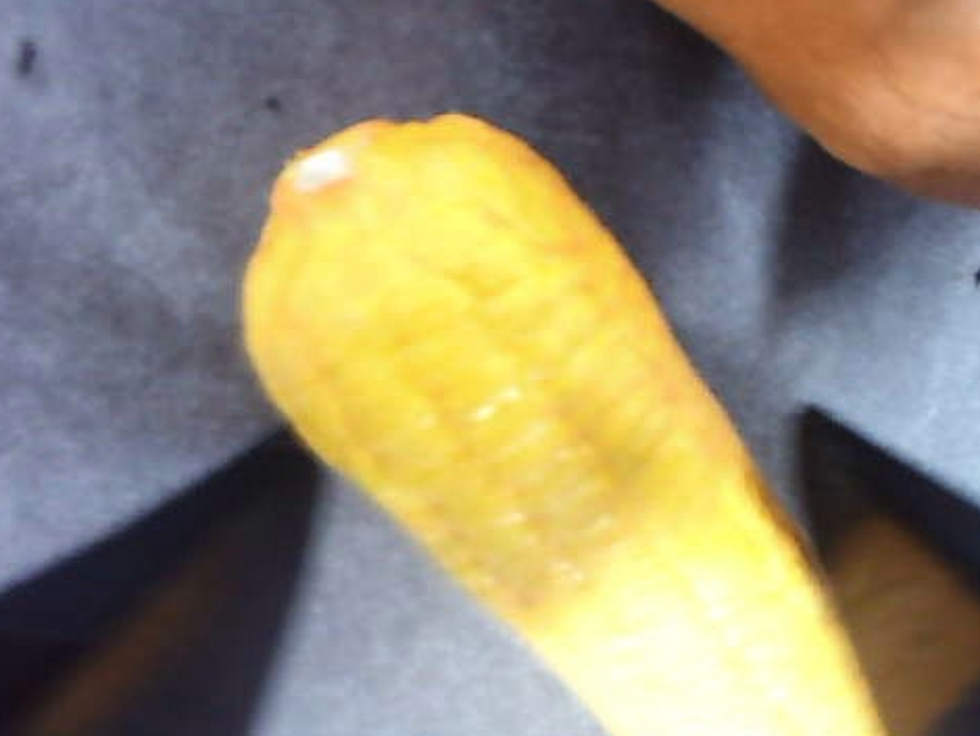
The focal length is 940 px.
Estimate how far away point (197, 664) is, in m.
0.095
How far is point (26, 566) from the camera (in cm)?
12.6
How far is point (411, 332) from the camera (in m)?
0.096
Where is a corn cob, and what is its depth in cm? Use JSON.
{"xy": [503, 434], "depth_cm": 9.9}
